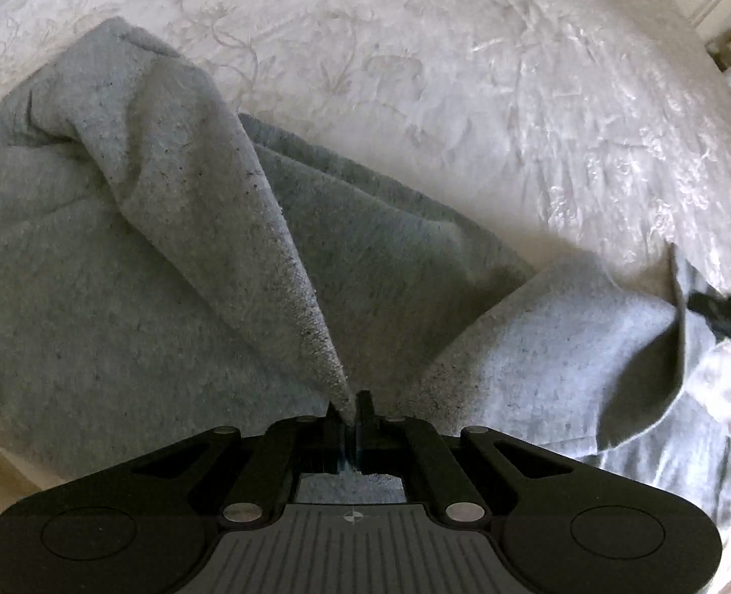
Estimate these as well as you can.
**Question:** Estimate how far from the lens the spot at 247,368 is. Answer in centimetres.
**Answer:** 16.9cm

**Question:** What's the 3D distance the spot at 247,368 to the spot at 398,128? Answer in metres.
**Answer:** 0.196m

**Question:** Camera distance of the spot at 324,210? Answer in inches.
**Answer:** 7.9in

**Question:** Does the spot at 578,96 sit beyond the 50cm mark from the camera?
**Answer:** No

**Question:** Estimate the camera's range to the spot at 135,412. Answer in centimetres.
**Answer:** 15.3cm

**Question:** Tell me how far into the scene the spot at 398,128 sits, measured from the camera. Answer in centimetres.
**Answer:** 25.6cm

